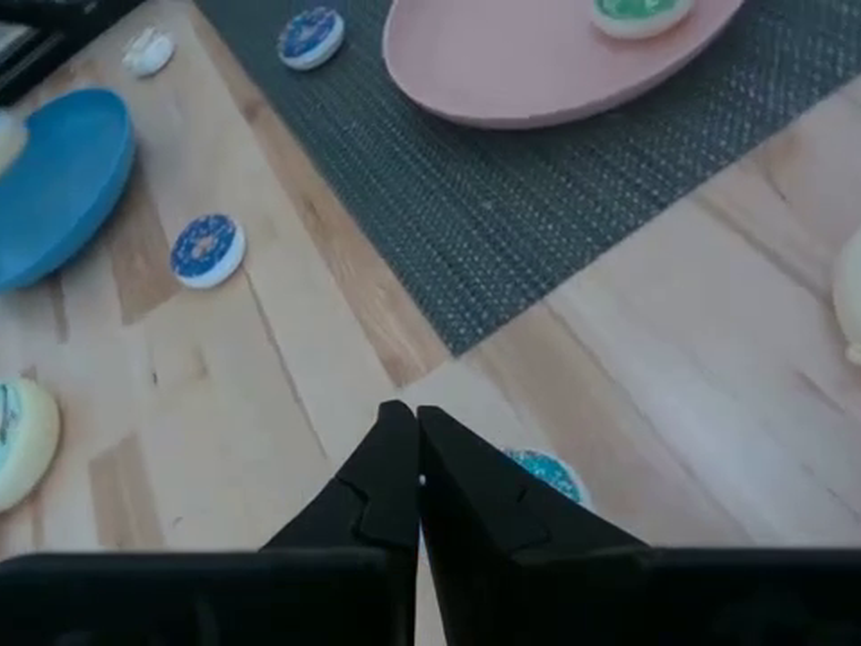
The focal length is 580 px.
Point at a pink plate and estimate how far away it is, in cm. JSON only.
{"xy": [506, 63], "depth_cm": 33.1}
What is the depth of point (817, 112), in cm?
25.0
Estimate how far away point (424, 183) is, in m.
0.33
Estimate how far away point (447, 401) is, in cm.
26.0
